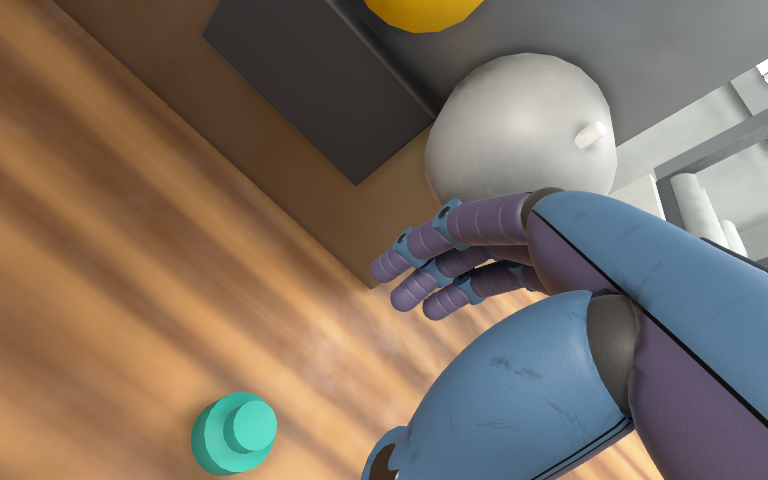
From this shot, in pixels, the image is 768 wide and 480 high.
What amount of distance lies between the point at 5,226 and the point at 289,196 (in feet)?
0.546

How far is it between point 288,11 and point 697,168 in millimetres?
3334

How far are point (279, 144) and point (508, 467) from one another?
271 mm

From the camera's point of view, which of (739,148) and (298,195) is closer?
(298,195)

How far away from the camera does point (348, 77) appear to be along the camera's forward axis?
0.235 meters

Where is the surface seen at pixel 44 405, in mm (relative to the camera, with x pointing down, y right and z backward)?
(75, -155, -205)

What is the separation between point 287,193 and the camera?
0.338 m

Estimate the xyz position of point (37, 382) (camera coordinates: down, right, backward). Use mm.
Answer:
(65, -159, -207)

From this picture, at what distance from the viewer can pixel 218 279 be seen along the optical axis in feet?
0.949

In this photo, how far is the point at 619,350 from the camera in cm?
7.7

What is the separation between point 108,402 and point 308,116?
18.0 centimetres

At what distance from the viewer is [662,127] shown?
333.8 centimetres

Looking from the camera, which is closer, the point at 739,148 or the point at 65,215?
the point at 65,215

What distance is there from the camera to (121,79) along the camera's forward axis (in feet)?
1.010

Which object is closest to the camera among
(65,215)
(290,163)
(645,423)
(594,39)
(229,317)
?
(645,423)

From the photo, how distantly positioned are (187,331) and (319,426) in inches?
4.06

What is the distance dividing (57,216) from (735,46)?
1.131ft

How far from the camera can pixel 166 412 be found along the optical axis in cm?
23.6

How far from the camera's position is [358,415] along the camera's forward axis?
1.029ft

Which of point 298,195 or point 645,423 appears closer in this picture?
point 645,423

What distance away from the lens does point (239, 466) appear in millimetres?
230

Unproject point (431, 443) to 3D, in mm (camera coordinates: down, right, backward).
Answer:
(41, 10, -91)

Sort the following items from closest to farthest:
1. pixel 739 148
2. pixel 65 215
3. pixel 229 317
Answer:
pixel 65 215, pixel 229 317, pixel 739 148
